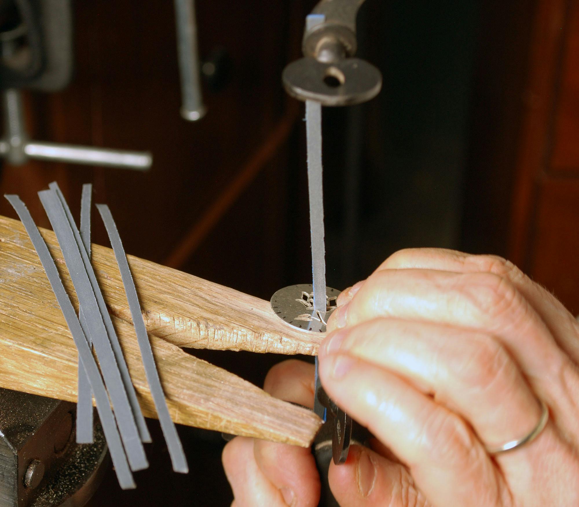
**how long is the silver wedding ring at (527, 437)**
2.0 cm

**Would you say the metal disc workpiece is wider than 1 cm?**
yes

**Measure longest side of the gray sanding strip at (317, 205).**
12.5 cm

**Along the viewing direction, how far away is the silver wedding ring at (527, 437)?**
25.0 cm

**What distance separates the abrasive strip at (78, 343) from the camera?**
26.1 cm

